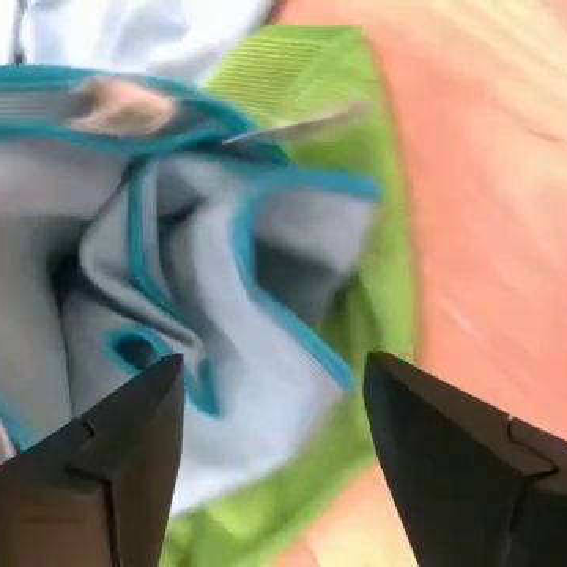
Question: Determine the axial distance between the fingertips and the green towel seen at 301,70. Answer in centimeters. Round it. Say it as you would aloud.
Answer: Twelve centimetres.

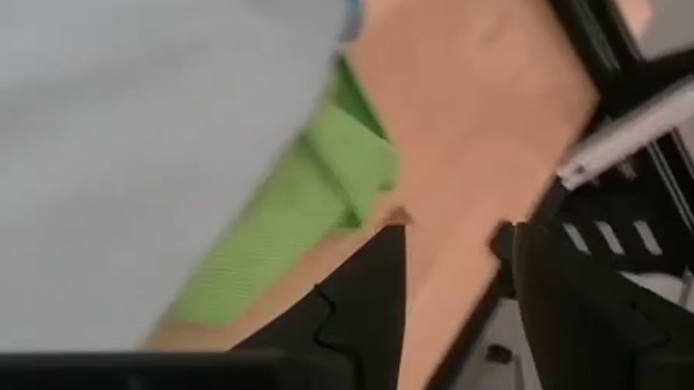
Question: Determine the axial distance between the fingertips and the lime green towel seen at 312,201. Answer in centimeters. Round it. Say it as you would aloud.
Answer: Twelve centimetres.

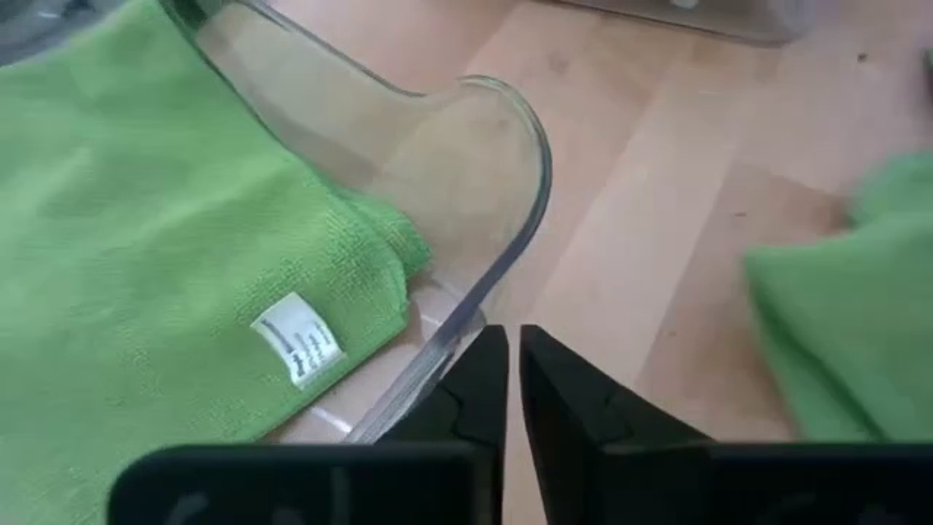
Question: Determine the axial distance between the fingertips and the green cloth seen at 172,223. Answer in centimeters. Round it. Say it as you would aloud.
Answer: Eight centimetres.

